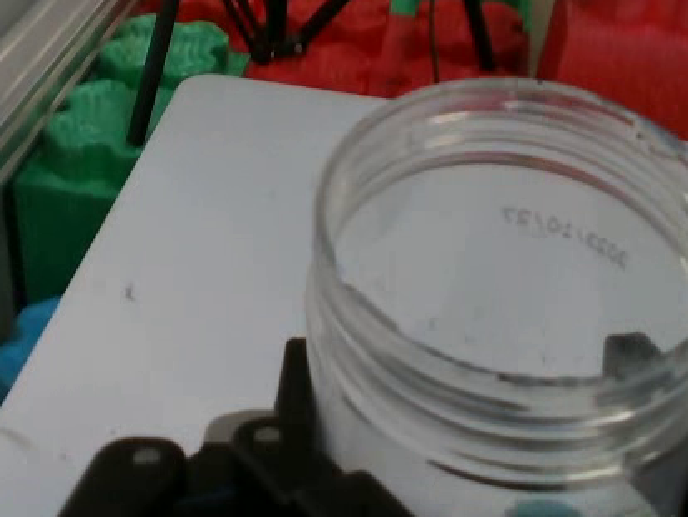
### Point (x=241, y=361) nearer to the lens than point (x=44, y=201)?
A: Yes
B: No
A

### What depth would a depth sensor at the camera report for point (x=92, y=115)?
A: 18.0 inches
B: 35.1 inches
B

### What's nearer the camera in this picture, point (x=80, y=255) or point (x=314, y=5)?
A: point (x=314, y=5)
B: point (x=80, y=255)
B

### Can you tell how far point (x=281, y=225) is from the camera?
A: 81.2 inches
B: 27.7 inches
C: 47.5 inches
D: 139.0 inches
B

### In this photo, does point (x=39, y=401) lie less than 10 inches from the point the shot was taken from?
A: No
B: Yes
A

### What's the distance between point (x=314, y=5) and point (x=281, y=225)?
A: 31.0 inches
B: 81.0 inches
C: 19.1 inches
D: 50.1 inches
C

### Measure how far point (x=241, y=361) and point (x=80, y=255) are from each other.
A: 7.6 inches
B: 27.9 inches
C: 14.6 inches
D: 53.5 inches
C

